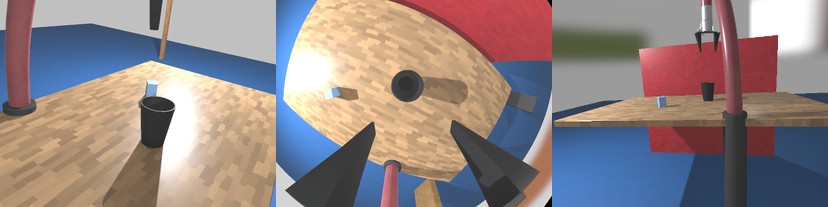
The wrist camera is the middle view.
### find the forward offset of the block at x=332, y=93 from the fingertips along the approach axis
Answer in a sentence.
Measured along the approach axis, the fingertips are short of the block at x=332, y=93 by 22.7 cm.

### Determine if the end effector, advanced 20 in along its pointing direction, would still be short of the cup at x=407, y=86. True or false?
False

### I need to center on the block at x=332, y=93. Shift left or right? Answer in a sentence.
In the photo, the block at x=332, y=93 is found to the left of the gripper.

